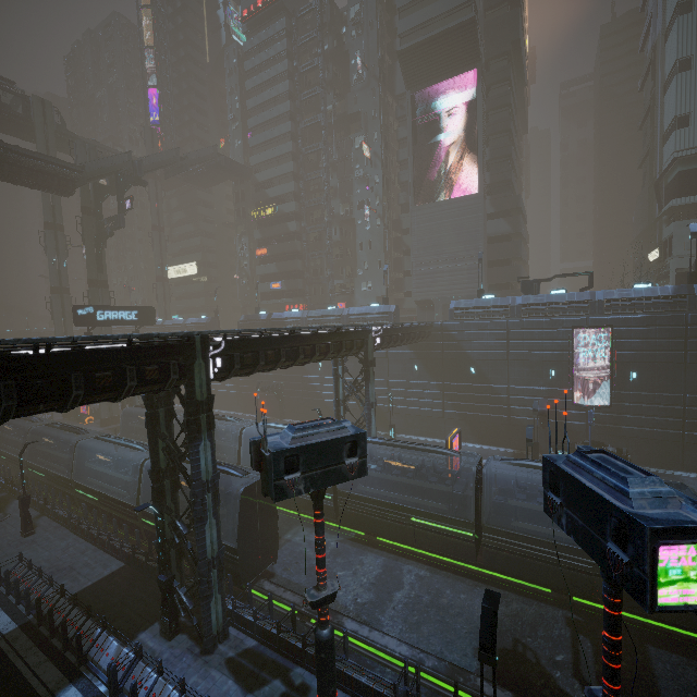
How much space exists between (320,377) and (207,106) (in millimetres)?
64517

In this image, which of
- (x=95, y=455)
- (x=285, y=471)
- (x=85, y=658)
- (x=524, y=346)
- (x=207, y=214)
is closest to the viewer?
(x=285, y=471)

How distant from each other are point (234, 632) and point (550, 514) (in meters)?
13.7

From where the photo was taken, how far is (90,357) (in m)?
9.17

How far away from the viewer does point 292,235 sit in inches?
2185

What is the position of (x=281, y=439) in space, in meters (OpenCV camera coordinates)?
(-1.70, 2.30, 8.82)

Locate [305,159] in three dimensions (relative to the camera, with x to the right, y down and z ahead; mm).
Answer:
(-6940, -30481, 56219)

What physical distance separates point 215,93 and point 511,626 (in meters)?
93.2

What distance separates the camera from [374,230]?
51156 mm

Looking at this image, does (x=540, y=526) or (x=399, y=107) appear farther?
(x=399, y=107)

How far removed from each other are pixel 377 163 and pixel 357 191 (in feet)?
14.9

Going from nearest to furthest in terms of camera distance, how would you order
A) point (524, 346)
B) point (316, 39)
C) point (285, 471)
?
point (285, 471)
point (524, 346)
point (316, 39)

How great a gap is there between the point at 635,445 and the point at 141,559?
115 ft

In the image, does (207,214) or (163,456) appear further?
(207,214)

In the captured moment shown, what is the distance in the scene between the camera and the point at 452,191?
61.9 metres

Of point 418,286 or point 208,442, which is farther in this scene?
point 418,286

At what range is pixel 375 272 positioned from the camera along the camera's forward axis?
169ft

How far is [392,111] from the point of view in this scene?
57.1 metres

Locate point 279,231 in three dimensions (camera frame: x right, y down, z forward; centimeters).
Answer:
(-1117, -1892, 5631)

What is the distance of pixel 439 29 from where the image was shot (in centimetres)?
4012

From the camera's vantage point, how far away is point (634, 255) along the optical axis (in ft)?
194

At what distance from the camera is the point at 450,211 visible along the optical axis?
44031 millimetres

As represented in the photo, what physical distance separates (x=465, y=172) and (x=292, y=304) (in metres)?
38.1
